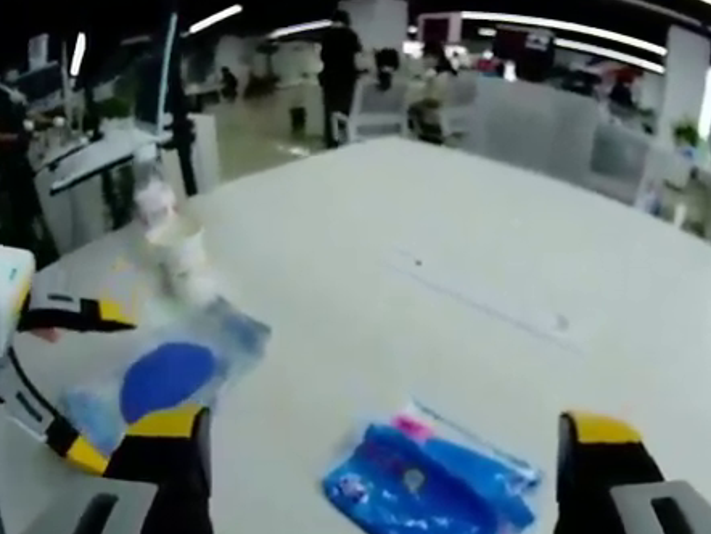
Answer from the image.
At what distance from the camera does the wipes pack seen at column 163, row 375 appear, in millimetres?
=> 273
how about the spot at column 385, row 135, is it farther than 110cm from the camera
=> yes
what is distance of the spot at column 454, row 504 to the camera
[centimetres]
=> 17.5
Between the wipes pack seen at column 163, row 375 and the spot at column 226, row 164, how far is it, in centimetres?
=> 346.6
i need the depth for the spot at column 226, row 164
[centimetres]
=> 330.9
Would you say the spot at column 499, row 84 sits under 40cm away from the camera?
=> no
